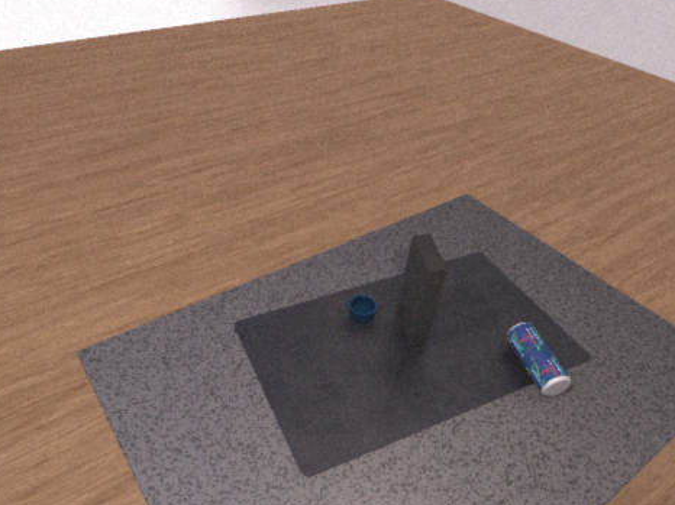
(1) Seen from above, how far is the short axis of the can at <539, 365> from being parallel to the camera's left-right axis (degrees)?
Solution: 17
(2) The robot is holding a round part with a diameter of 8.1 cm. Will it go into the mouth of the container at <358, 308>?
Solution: nope
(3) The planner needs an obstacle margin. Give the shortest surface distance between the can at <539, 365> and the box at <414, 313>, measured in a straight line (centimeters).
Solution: 14.8
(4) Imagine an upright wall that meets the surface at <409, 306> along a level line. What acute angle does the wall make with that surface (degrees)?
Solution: 0
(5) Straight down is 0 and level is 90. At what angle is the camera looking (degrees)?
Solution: 52
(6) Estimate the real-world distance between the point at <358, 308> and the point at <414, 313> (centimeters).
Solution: 13.6
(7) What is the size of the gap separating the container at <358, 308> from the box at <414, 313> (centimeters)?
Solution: 4.6
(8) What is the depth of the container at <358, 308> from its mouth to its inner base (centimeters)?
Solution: 2.3
